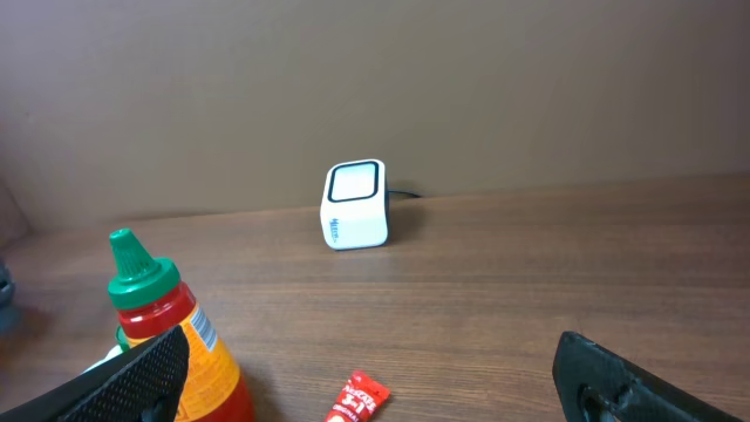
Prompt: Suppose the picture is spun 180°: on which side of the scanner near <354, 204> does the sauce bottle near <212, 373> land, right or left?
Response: Right

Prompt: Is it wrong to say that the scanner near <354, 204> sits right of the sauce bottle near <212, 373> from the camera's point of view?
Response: No

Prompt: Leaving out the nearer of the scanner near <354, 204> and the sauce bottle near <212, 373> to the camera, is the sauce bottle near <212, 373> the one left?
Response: No

